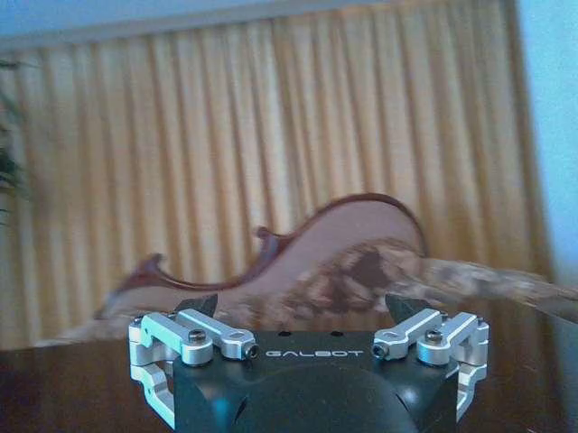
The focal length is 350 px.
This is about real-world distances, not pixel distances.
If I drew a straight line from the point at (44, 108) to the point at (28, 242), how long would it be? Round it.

0.9 m

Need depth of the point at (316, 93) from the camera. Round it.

2.3 m

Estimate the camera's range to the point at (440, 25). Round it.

2.3 m

